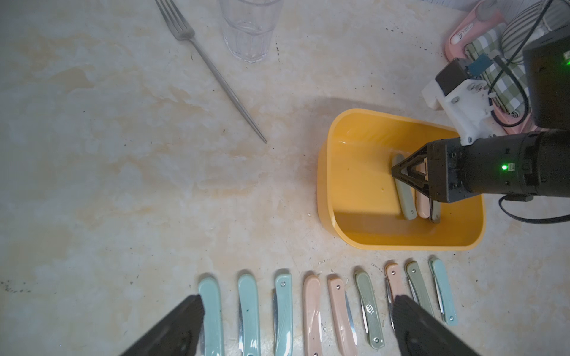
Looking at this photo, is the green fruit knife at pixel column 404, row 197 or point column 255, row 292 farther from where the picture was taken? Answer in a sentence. The farther one is the green fruit knife at pixel column 404, row 197.
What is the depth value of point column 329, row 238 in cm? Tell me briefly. Approximately 28.5 centimeters.
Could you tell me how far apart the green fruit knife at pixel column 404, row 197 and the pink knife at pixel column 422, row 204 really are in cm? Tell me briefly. Somewhere around 3.4 centimeters.
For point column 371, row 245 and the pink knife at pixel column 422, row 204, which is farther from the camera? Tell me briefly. Probably the pink knife at pixel column 422, row 204.
